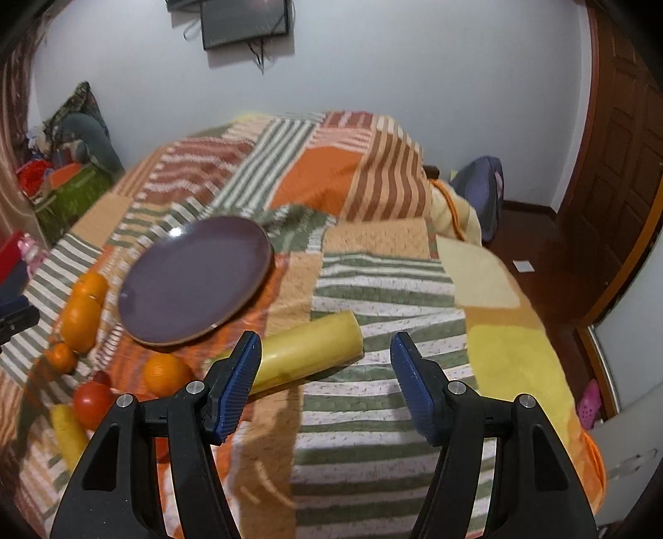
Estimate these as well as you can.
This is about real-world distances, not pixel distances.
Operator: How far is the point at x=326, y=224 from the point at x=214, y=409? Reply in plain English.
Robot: I'd say 31.3 centimetres.
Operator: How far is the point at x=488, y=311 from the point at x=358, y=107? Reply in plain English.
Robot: I'd say 117.6 centimetres.
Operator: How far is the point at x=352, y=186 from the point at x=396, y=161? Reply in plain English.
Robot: I'd say 16.5 centimetres.
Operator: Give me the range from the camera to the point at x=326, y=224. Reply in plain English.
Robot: Close to 35.5 centimetres.
